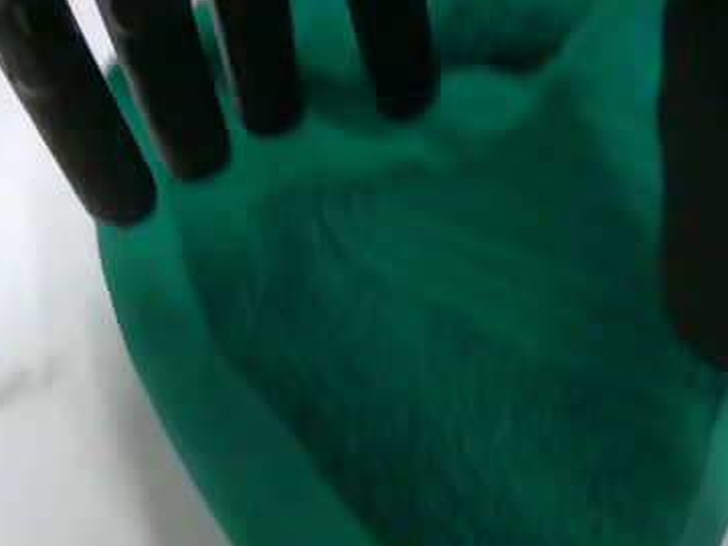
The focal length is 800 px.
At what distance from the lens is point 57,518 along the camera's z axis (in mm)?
170

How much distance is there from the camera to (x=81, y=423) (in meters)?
0.18

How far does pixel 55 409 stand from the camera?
19.0 cm

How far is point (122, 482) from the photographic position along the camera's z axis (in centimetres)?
17.0

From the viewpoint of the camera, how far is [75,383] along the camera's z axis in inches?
7.67

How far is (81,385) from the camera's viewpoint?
19.4 centimetres

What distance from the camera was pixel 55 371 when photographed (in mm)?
201

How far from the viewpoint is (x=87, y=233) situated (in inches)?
9.62

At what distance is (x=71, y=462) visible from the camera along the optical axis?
0.18 m
